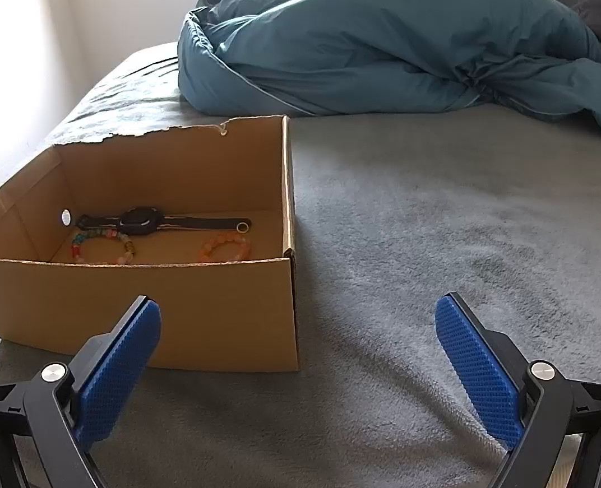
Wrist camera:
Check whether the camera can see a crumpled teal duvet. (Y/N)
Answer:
Y.
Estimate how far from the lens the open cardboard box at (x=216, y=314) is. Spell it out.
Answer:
Nineteen centimetres.
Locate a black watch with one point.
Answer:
(x=145, y=222)
